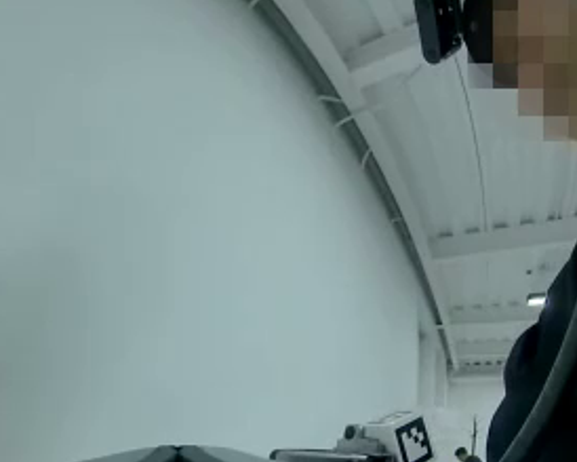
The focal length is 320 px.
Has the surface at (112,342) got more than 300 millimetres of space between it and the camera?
yep
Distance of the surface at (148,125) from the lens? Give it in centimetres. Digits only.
63.6
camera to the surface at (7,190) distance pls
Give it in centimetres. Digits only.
34.2
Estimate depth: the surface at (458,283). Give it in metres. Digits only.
3.821
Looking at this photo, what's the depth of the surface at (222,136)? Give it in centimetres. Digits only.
86.9
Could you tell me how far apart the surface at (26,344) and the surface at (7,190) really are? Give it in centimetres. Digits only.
23.2
